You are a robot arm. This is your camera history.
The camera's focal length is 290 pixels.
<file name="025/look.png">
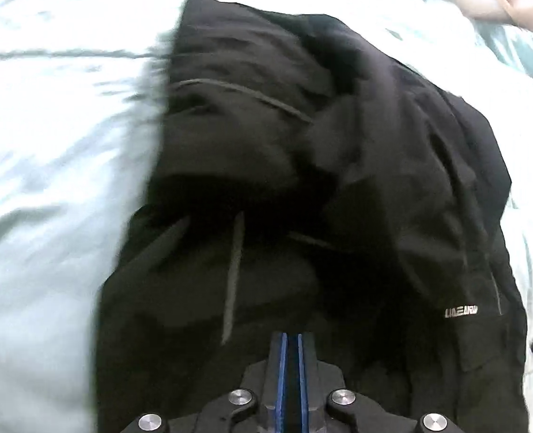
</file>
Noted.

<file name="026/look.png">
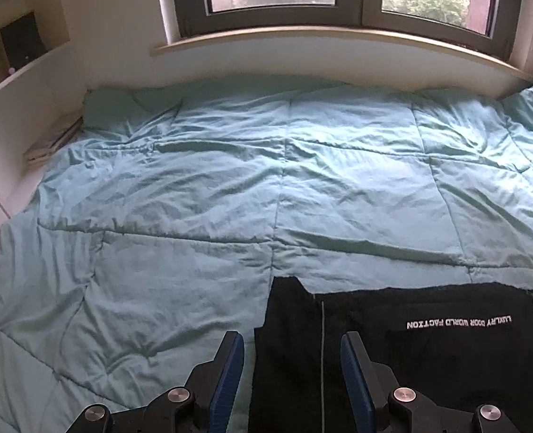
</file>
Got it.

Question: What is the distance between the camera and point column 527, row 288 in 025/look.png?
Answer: 38.6 centimeters.

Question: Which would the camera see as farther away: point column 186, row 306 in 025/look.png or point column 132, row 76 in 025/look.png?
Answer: Point column 132, row 76 in 025/look.png.

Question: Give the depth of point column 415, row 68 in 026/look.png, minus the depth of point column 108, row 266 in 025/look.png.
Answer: 57.0 centimeters.

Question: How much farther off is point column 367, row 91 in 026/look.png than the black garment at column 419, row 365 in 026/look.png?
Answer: 51.3 centimeters.

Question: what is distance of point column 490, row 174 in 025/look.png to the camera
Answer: 25.8 centimeters.

